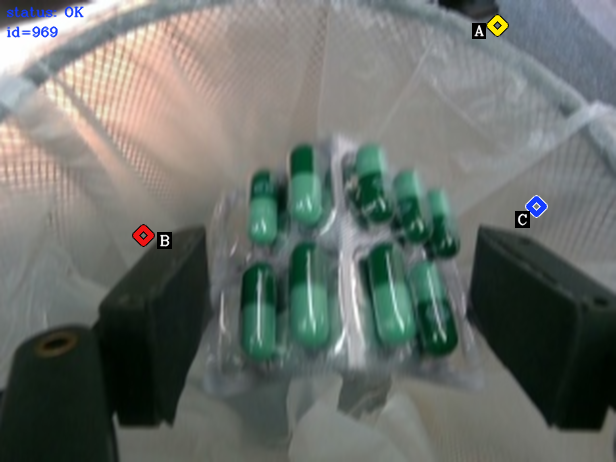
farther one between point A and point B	point A
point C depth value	16.2 cm
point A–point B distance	153.1 cm
